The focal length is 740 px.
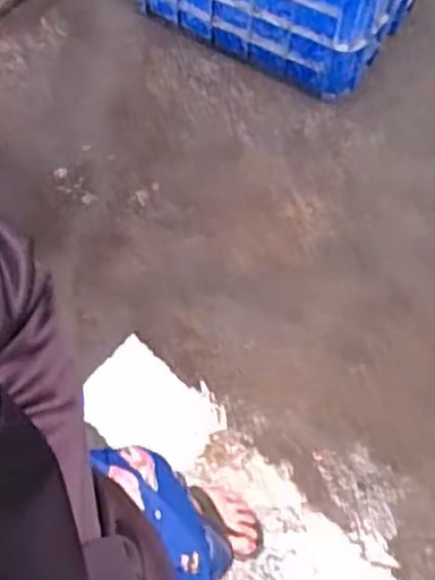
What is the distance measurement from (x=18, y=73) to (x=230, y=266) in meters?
0.74

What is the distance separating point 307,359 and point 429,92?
687 mm

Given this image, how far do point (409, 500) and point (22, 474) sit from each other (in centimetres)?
118.9

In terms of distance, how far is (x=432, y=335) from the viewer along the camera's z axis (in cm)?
180.3

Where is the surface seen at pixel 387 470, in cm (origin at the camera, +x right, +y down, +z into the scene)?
(29.1, 30.7, 139.7)

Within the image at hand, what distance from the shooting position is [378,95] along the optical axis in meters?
1.71

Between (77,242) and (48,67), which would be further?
(48,67)

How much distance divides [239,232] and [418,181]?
0.46 metres

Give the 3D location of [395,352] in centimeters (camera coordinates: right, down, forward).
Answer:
(33.2, 11.2, 148.4)

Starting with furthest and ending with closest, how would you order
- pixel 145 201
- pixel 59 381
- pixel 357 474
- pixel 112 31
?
pixel 112 31, pixel 145 201, pixel 357 474, pixel 59 381

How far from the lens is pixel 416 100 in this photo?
1709 mm

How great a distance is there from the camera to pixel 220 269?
5.073 feet

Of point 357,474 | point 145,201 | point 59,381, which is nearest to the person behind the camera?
point 59,381

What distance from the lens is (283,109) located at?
1713 mm

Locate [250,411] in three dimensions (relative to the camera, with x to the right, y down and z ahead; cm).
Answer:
(5.7, 21.8, 142.6)

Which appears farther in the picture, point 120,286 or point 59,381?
point 120,286

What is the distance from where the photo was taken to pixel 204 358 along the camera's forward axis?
147.1 centimetres

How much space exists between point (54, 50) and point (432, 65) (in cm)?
91.3

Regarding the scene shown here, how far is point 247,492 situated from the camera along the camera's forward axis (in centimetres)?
137.7

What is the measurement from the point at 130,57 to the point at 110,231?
50.8 centimetres

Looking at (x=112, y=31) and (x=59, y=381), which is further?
(x=112, y=31)

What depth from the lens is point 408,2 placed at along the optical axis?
1.74 metres

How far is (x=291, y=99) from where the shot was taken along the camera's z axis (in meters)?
1.73
